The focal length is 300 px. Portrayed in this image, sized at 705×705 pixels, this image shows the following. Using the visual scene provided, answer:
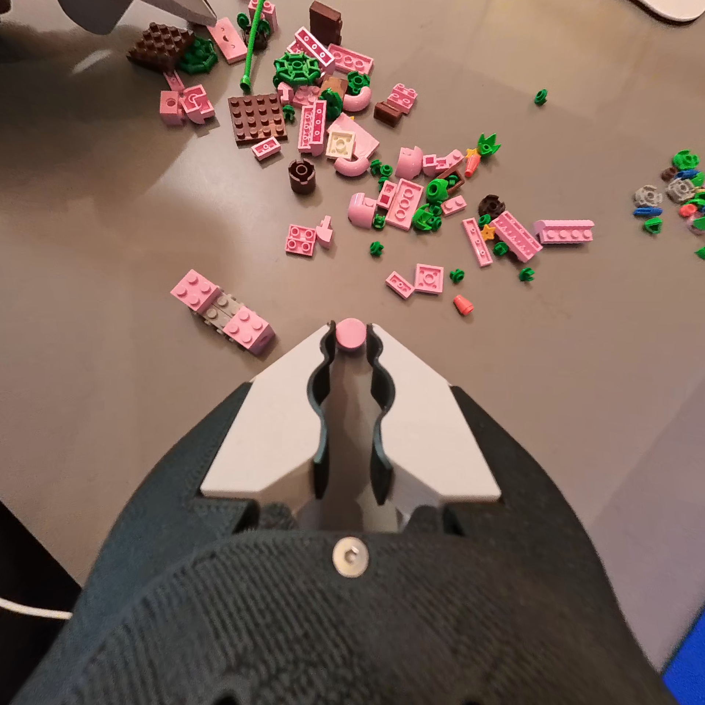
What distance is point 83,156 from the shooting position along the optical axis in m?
0.17

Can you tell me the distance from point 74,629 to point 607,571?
21.9 cm

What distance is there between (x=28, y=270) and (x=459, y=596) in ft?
0.78

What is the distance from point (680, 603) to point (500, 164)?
270mm

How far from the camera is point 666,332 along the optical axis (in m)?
0.18

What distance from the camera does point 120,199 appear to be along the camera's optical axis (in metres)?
0.17

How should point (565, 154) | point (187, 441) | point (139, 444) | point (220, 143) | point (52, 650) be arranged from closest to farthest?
1. point (52, 650)
2. point (187, 441)
3. point (139, 444)
4. point (220, 143)
5. point (565, 154)

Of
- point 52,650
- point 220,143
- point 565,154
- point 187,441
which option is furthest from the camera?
point 565,154

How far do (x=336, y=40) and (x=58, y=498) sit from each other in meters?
0.32

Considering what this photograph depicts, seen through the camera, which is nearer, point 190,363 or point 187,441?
point 187,441

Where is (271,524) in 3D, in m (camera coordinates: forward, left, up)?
(0.057, 0.016, -0.033)

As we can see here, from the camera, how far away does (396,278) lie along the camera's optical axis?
17.4 cm

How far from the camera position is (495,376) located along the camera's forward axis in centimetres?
17.1

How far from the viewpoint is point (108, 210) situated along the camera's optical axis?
17.0 centimetres

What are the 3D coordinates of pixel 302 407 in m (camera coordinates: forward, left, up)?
(0.085, 0.014, -0.016)

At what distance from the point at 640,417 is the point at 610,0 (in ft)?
1.08

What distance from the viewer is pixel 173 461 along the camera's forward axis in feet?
0.23

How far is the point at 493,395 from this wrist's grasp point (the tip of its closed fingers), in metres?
0.09

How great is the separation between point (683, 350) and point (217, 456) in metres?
0.26

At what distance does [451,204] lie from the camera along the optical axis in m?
0.18

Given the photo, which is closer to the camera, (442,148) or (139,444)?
(139,444)

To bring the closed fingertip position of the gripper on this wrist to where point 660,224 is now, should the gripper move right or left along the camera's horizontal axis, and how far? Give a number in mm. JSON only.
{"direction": "right", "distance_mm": 200}

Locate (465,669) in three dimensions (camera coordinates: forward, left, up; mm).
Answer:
(39, -15, -42)

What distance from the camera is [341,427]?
15.8cm

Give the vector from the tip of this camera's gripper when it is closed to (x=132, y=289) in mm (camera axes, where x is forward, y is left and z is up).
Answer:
(10, 121, 20)

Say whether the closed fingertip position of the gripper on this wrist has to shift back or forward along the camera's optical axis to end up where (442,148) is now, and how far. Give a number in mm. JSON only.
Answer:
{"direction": "forward", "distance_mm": 45}
